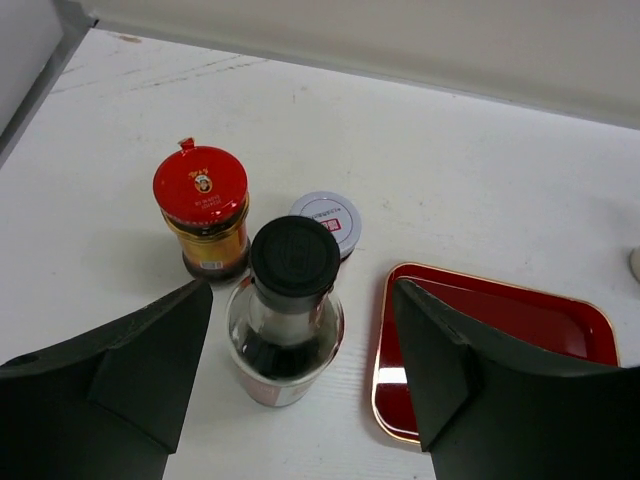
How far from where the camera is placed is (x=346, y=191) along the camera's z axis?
45.2cm

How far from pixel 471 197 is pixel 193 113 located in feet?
1.165

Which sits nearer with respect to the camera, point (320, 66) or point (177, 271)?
point (177, 271)

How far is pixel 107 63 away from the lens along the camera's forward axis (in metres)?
0.501

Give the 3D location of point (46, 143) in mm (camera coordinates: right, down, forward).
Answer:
(-301, -116, 437)

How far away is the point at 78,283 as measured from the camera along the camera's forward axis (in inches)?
14.54

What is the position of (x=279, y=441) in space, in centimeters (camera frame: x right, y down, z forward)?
(-2.8, 16.6, 32.9)

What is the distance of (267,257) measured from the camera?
0.130 metres

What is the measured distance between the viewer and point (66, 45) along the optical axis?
0.562 m

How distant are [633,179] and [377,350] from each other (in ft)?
1.454

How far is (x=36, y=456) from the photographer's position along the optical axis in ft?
0.205

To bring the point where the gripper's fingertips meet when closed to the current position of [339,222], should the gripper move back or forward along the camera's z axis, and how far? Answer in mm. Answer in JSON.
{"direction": "forward", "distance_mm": 173}

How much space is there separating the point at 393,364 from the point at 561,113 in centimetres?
46.4

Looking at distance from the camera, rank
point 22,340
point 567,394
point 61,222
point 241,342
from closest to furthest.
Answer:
point 567,394 < point 241,342 < point 22,340 < point 61,222

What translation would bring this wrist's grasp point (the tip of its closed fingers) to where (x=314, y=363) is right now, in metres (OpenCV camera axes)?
(0.006, 0.044, 0.051)

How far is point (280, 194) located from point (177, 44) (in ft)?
0.920

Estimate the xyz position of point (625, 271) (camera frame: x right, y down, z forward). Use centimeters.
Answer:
(36.4, 3.0, 44.8)

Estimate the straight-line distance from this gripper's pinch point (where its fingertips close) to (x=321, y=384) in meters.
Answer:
0.232

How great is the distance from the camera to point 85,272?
1.231ft

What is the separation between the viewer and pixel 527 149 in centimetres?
51.8

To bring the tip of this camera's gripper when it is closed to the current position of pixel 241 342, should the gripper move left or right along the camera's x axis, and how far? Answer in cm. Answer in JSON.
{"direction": "left", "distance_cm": 3.1}

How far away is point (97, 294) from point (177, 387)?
300 mm

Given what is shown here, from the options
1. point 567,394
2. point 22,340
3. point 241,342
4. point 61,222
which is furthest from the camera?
point 61,222

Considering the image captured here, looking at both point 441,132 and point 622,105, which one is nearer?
point 441,132

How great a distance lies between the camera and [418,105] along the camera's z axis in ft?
1.742

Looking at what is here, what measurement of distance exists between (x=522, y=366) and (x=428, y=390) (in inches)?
1.77
